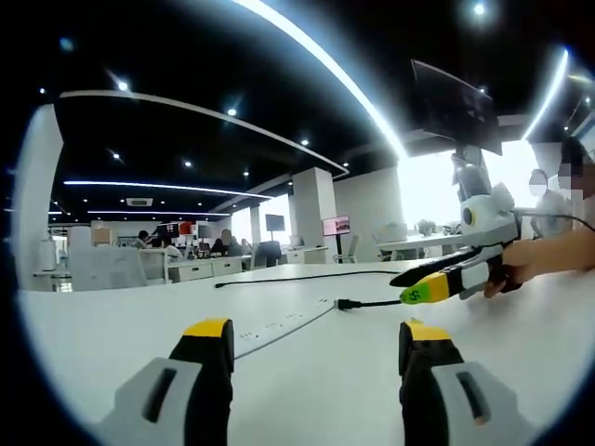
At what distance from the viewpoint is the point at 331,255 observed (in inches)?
167.59

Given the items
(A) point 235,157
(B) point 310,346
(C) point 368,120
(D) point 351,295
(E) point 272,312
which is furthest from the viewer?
(A) point 235,157

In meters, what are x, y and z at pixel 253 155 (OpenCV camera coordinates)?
(-1.269, -1.557, 3.853)

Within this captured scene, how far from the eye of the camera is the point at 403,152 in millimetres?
3636

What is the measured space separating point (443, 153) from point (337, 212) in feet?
11.249

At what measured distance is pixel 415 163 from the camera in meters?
4.215

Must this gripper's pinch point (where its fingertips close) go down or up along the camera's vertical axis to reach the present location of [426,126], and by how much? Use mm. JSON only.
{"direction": "up", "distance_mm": 437}

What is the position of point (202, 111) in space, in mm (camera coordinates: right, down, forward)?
(-1443, -1522, 1928)

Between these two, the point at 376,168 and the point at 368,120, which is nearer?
the point at 368,120

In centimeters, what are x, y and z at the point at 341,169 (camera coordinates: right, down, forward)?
(73.1, -151.1, 483.3)

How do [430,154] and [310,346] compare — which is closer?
[310,346]

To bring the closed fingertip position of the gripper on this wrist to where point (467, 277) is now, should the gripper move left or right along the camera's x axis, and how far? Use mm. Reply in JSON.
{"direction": "right", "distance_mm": 165}

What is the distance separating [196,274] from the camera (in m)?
1.788

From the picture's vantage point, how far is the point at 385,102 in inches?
97.84

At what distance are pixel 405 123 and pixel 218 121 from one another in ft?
10.744

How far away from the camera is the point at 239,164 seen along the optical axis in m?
4.138

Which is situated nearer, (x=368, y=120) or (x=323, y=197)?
(x=368, y=120)

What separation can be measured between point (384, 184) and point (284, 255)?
134.37 inches

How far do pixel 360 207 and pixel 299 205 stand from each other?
178.1 cm

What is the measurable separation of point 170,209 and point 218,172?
259.3 cm

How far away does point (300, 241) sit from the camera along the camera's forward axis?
13.043 feet

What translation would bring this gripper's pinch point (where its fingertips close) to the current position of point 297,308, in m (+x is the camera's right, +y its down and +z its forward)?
(-0.026, 0.090, 0.205)

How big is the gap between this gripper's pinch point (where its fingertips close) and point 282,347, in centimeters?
11.4

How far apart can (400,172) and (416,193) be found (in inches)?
27.64

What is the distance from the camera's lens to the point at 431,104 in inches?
21.86

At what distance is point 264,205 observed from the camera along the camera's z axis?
6.538 meters

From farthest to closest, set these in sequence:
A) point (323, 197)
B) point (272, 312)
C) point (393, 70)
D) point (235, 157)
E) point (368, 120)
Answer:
1. point (323, 197)
2. point (235, 157)
3. point (368, 120)
4. point (393, 70)
5. point (272, 312)
